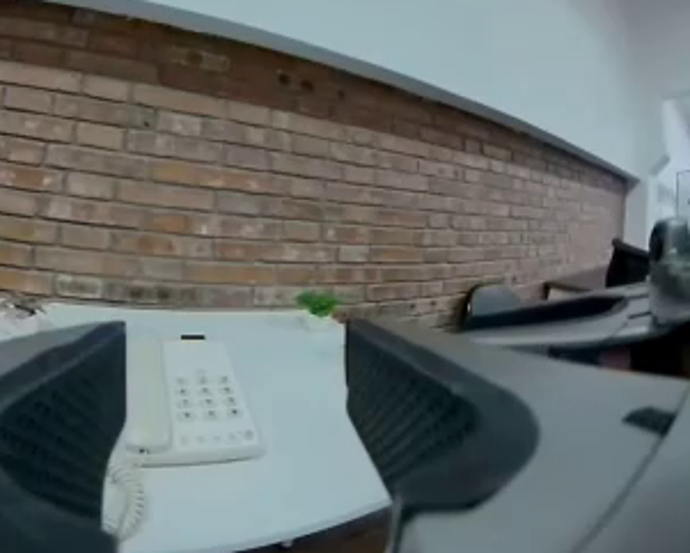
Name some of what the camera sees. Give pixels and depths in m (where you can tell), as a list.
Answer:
- telephone (198, 402): 0.409 m
- table (283, 483)

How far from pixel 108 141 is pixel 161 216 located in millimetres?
212

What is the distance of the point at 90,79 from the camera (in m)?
0.52

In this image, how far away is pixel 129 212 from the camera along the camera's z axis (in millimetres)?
652

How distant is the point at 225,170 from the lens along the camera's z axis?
75.7 cm

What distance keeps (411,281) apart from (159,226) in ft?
2.65

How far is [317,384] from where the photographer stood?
23.50 inches

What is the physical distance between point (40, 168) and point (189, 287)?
1.438 feet

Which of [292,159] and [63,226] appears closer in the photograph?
[63,226]

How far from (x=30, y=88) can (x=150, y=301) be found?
1.842 feet

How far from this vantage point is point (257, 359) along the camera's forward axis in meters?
0.65

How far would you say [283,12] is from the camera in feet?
2.01

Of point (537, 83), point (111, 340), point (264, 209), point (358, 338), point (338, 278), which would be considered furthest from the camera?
point (537, 83)

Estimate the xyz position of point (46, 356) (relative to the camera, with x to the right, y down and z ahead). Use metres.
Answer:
(-0.060, 0.022, 0.058)

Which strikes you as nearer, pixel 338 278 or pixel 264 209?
pixel 264 209

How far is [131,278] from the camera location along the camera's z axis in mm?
692

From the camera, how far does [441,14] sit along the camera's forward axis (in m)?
0.90

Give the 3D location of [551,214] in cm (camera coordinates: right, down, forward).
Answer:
(106.1, -25.2, 175.5)
